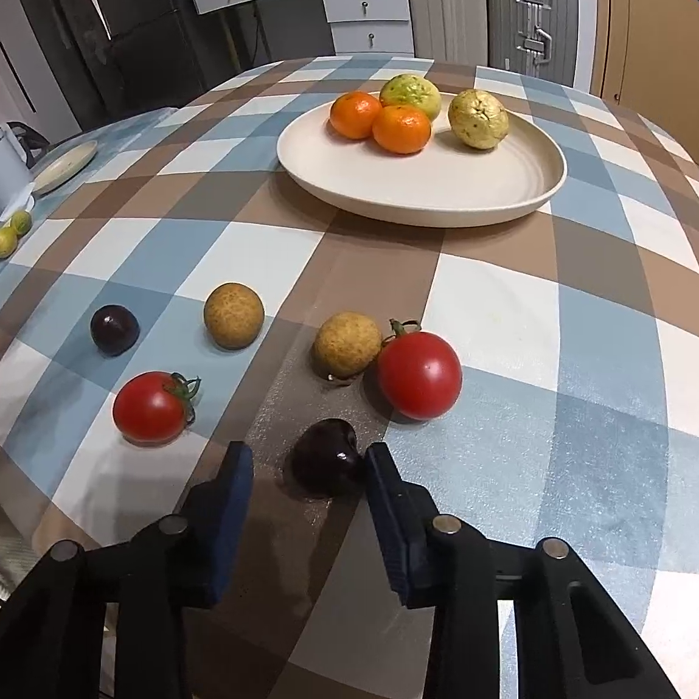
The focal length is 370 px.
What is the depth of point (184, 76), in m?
1.717
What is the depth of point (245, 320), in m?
0.168
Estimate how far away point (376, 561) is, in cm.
12.1
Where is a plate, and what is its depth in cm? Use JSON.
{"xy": [73, 161], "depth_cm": 69.4}
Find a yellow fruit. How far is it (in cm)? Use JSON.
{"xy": [232, 309], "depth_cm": 16.5}
